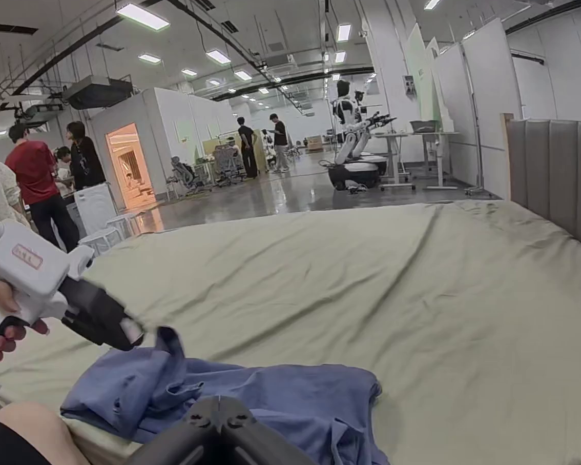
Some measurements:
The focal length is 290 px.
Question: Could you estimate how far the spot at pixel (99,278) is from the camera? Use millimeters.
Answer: around 869 millimeters

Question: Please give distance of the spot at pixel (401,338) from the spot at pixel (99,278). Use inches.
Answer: around 37.9 inches

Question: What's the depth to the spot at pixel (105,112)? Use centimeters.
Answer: around 669.2 centimeters

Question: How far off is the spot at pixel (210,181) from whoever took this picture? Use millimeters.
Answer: around 7342 millimeters

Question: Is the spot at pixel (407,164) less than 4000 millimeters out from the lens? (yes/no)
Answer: no

